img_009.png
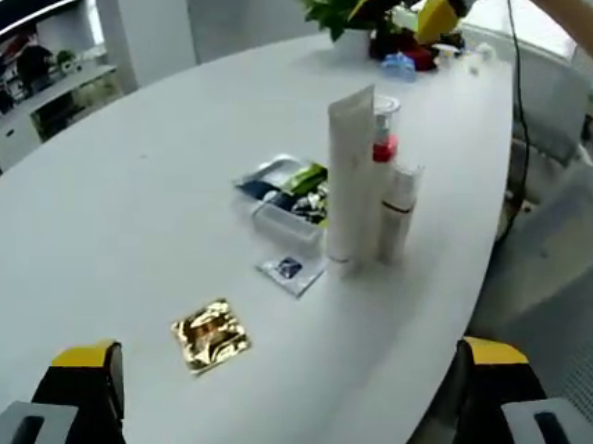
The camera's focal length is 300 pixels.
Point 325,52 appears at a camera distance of 108.7 centimetres.
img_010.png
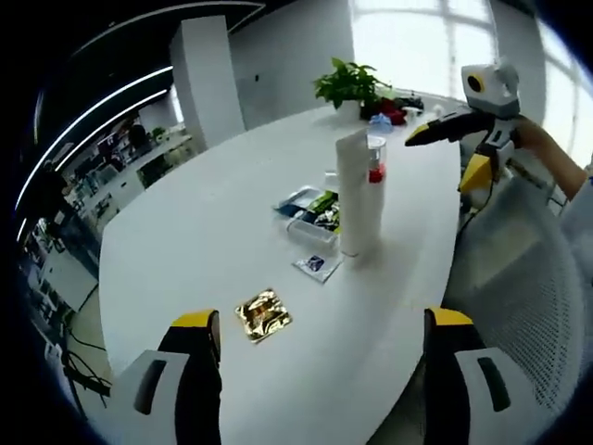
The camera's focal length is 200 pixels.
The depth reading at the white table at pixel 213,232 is 37.7 centimetres.
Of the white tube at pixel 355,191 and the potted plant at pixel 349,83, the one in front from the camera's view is the white tube.
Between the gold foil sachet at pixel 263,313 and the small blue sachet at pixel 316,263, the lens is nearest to the gold foil sachet.
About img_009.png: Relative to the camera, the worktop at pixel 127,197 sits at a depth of 42.2 centimetres.
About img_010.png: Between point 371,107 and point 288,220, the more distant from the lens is point 371,107.
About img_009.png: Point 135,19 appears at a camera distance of 179.8 centimetres.
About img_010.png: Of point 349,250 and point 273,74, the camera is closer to point 349,250.
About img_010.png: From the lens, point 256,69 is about 220.0 centimetres away.
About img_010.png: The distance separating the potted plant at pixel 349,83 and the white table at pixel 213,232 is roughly 93.8 centimetres.
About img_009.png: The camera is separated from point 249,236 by 34.9 centimetres.
